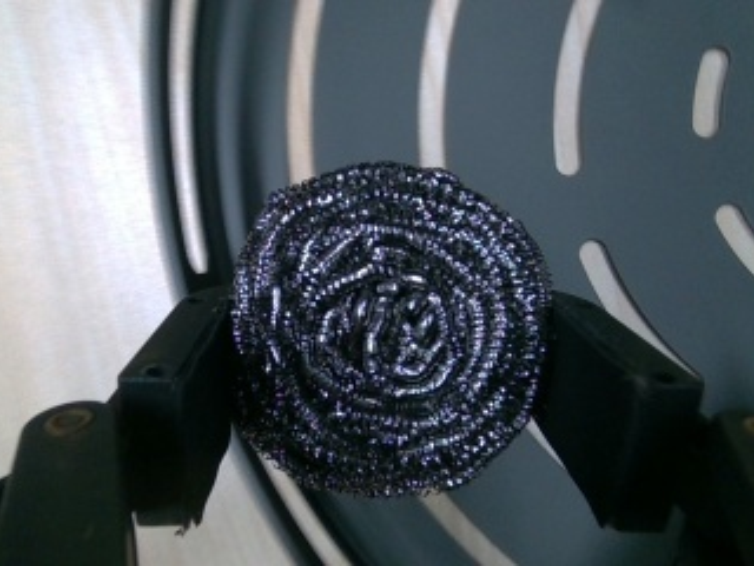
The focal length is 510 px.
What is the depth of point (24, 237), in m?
0.17
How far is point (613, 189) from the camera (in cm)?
15.5
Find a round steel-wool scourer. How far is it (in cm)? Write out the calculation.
Position in the image: (392, 284)
Edge pixels: (392, 163), (392, 494)
Apparent size = 494 - 163 = 331 px
Actual size ≈ 4.9 cm
Distance from the camera = focal length * actual size / apparent size = 510 * 4.9 / 331 = 7.5 cm
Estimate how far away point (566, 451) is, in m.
0.08
